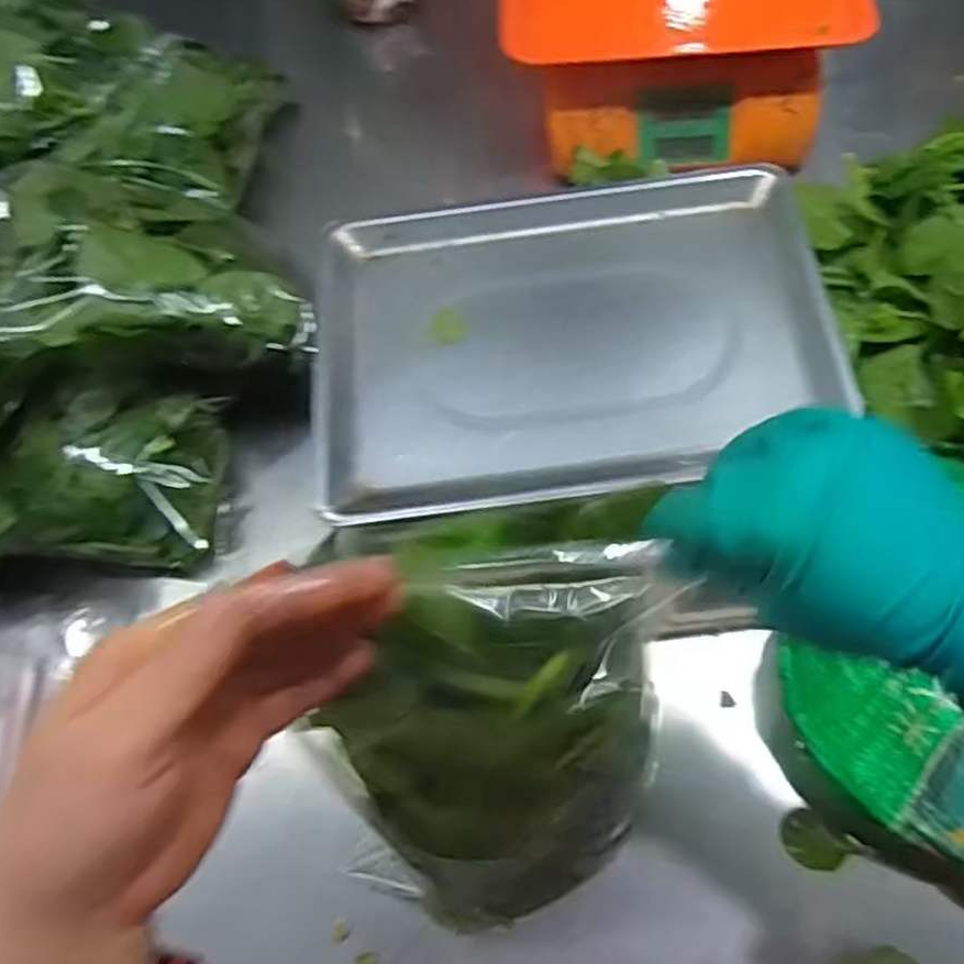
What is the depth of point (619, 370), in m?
0.52
